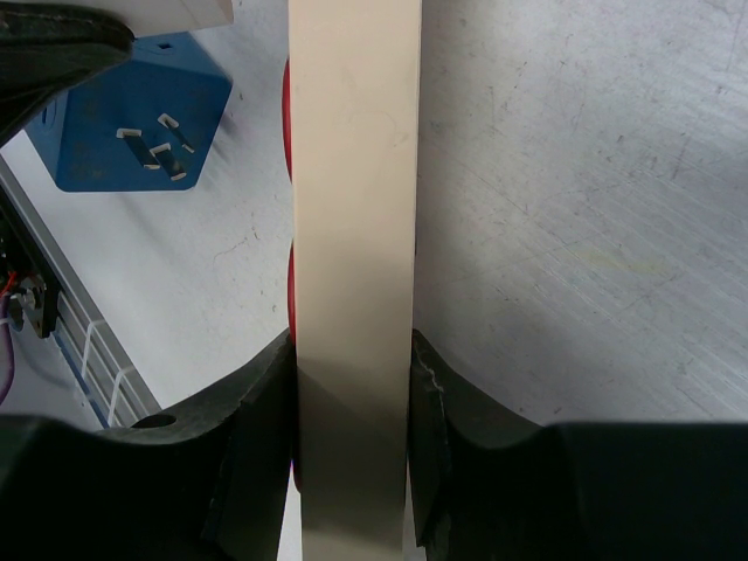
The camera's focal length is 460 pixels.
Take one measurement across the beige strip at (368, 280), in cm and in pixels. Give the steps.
Physical span ≈ 2.7 cm
Opposite edges: (296, 280), (411, 280)
Apparent span = 411 - 296 = 115 px
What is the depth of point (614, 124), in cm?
10.7
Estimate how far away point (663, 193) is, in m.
0.104
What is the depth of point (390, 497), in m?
0.122
